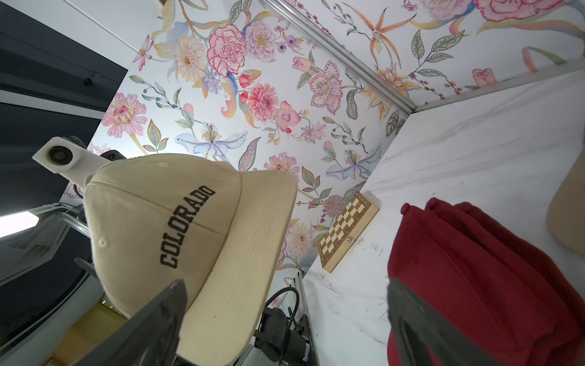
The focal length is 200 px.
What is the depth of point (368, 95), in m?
0.783
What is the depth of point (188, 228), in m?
0.188
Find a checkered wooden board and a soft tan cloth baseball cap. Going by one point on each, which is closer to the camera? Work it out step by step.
Checkered wooden board: pixel (342, 234), depth ≈ 64.3 cm
Soft tan cloth baseball cap: pixel (187, 219), depth ≈ 19.0 cm
Compare the depths: 19.0 < 64.3
Closer: soft tan cloth baseball cap
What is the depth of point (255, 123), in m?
0.788
